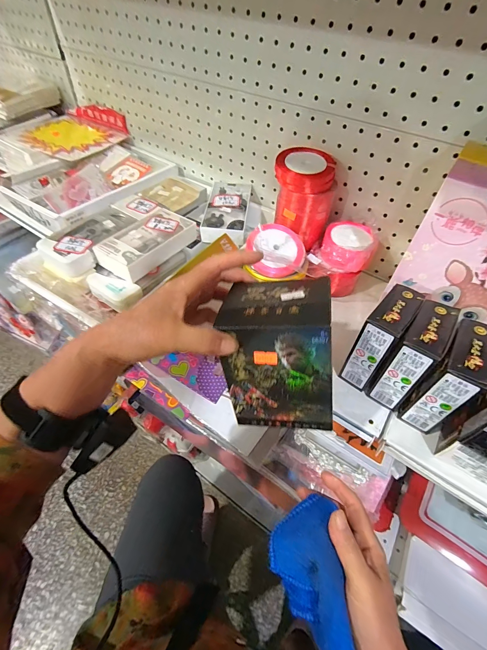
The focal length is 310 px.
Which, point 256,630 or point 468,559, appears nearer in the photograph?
point 468,559

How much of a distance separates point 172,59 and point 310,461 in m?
0.758

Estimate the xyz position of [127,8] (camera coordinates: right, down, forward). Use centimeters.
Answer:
(-19.4, -52.9, 51.4)

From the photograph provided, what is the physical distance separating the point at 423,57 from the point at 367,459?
1.875ft

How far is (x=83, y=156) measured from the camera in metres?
0.619

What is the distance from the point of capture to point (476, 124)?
35.6cm

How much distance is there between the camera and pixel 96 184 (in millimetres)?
553

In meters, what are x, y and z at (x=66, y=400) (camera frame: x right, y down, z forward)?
(-0.156, 0.067, 0.273)

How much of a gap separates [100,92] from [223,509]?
1.178m

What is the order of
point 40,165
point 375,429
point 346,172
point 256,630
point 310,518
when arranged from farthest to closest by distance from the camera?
point 256,630, point 40,165, point 346,172, point 375,429, point 310,518

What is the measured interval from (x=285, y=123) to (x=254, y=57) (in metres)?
0.095

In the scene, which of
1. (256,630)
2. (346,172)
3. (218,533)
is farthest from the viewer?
(218,533)

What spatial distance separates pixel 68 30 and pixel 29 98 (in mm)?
176

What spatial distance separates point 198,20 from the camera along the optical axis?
46.1 cm

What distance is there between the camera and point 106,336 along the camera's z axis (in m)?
0.266

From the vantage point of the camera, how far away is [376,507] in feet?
1.818

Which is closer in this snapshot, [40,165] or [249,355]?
[249,355]

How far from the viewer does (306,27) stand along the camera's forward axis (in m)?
0.393

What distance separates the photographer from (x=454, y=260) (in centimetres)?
34.1

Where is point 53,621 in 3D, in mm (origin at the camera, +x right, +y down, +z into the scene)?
(-512, 796, 828)

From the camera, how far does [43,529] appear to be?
94.4 cm

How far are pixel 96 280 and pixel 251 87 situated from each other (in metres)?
0.377
